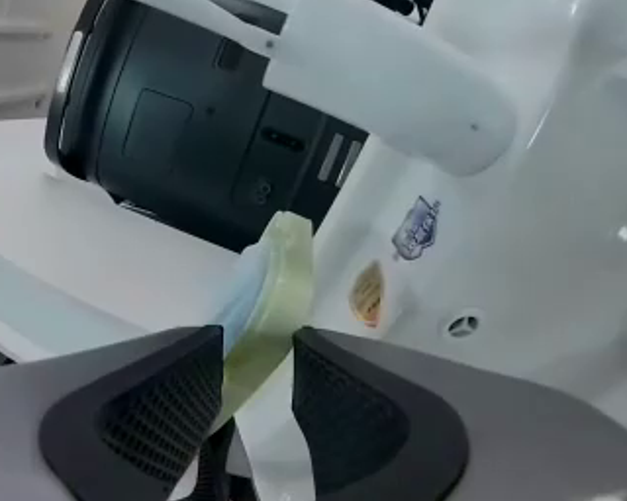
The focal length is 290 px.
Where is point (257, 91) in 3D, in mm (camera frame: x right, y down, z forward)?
(-99, -301, 499)

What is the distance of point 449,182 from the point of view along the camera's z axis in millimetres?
156

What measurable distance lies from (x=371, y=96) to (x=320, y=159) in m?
0.47

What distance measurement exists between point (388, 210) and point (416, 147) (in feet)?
0.24

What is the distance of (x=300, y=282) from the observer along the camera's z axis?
11.8 centimetres

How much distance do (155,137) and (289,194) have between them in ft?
0.97

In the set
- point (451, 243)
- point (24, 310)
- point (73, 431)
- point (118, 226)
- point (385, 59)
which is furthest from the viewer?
point (118, 226)

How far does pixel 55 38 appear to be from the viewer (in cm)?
314.2

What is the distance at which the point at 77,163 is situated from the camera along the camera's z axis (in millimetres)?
510

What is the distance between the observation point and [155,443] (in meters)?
0.08

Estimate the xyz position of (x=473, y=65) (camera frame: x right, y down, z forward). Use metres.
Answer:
(0.074, -0.076, 0.109)

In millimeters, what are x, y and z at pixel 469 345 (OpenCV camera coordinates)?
(91, 57, 170)

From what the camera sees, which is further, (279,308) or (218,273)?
(218,273)

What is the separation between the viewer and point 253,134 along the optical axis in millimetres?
527

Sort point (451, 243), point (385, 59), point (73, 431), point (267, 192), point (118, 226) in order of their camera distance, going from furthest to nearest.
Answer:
point (267, 192)
point (118, 226)
point (451, 243)
point (385, 59)
point (73, 431)

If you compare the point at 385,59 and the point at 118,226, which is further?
the point at 118,226

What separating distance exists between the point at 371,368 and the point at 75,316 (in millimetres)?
445

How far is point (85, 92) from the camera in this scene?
1.421 ft

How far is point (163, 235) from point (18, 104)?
6.30m

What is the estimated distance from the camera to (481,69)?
0.367 ft

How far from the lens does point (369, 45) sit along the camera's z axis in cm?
9.8

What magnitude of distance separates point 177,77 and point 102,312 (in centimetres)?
44.4
